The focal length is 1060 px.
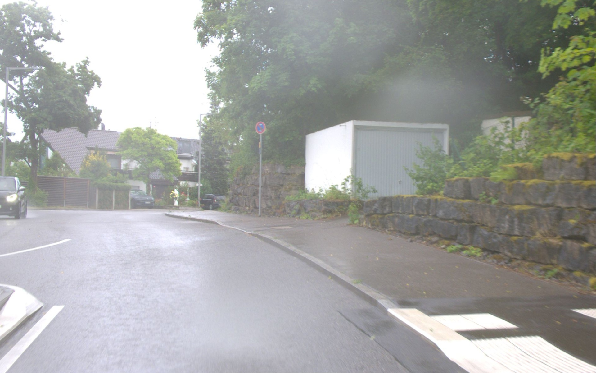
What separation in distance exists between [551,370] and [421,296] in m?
3.63

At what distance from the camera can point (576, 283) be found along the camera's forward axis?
1217 cm

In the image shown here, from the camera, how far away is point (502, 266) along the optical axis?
552 inches

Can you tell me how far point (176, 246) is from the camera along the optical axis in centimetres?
1888

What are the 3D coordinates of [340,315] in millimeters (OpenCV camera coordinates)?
(439, 1296, 10501)

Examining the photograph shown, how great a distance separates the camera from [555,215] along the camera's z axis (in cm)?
1381

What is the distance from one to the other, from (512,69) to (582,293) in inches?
1110

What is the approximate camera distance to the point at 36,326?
9.78m

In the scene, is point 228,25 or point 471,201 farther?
point 228,25

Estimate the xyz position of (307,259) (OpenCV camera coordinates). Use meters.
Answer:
(0.18, 1.17, 16.38)

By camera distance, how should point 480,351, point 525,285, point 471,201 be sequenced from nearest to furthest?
point 480,351, point 525,285, point 471,201

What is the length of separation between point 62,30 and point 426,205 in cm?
5040

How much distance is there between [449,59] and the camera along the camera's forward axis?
3587 centimetres

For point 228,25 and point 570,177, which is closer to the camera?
point 570,177

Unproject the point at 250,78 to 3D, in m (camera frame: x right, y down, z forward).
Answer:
(-1.78, -4.09, 41.97)

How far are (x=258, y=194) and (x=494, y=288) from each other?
29.6 metres

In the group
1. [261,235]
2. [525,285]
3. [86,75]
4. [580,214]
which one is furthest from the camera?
[86,75]

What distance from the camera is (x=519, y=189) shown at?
1570 centimetres

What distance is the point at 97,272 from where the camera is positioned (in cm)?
1436

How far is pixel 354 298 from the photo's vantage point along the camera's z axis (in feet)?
39.0

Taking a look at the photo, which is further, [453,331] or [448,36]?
[448,36]

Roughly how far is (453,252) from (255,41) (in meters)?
23.1

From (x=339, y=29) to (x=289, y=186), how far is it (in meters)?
5.92
